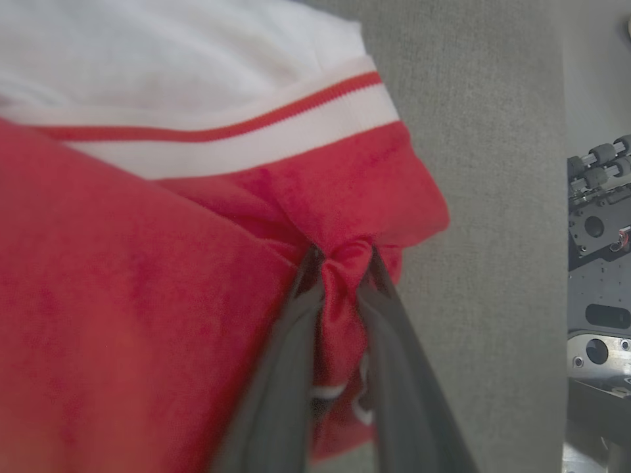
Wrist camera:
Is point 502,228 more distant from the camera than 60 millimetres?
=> yes
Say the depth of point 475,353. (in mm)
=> Depth: 122 millimetres.
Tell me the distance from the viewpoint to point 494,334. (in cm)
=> Somewhere near 12.5 centimetres.
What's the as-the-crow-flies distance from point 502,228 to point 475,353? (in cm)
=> 5.5 centimetres or so.
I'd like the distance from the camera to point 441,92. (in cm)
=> I'd estimate 13.8 centimetres.
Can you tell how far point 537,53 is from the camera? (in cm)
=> 14.6 centimetres or so.
